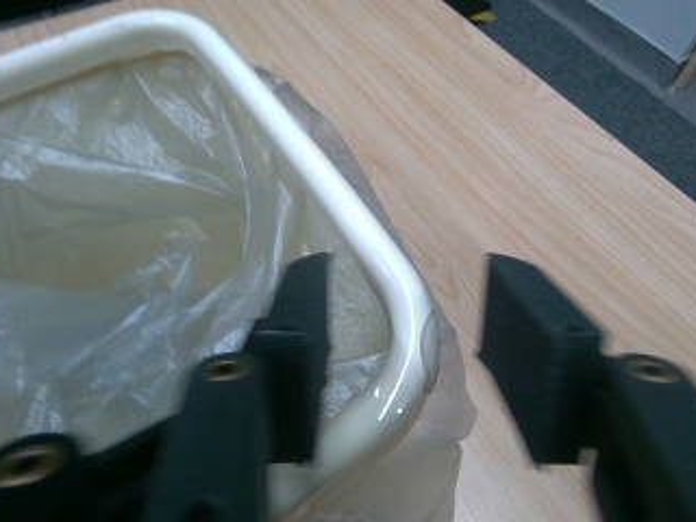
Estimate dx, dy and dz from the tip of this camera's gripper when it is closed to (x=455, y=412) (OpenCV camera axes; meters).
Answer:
(0.042, 0.071, 0.127)

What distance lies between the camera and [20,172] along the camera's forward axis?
0.170m

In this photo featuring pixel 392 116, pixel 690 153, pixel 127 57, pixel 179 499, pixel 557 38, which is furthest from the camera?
pixel 557 38

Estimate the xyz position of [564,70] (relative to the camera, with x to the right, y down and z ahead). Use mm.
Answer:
(617, -543, 1316)

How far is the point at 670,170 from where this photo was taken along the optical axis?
1.117 meters

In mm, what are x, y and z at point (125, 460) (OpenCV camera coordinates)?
(-27, 24, 59)

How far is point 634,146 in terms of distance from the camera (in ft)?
3.809

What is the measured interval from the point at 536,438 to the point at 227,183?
143 millimetres

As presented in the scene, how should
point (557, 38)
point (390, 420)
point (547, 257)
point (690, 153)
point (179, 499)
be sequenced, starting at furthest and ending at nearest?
point (557, 38) → point (690, 153) → point (547, 257) → point (390, 420) → point (179, 499)

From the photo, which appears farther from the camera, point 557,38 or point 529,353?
point 557,38

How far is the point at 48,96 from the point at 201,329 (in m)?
0.096

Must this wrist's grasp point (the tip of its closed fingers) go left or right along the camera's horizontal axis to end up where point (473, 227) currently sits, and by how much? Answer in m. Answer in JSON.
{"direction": "right", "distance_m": 0.069}

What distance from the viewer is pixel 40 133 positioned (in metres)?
0.168

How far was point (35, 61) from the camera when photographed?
157 mm

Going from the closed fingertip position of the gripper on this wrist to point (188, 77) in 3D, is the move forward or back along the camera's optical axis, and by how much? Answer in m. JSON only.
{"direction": "forward", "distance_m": 0.060}

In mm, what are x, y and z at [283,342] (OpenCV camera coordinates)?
(-9, 12, 71)

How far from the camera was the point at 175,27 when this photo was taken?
16.3cm

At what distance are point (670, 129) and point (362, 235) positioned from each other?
4.610 ft

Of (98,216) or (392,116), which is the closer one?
(98,216)

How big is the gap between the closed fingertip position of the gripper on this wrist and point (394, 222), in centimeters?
20.0

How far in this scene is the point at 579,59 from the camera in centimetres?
134.1

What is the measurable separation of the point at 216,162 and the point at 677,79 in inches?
58.83

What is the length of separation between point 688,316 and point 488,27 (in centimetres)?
139.5

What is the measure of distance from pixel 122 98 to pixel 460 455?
0.215 meters

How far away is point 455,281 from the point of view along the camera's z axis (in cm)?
28.6

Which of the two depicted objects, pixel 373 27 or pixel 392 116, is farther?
pixel 373 27

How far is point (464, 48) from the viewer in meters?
0.407
